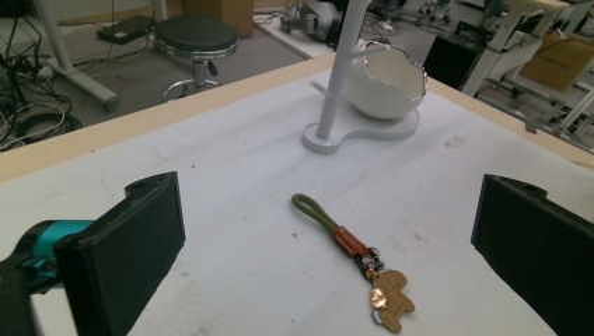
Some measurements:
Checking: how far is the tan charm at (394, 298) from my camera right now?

287 millimetres

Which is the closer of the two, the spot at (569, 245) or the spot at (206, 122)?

the spot at (569, 245)

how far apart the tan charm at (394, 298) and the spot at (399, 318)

17 millimetres

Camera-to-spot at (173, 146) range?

401 millimetres

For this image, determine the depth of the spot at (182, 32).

1147 millimetres

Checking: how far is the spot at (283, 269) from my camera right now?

298 millimetres

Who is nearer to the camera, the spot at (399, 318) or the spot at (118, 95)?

the spot at (399, 318)

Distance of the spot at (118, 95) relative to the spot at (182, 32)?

641 millimetres

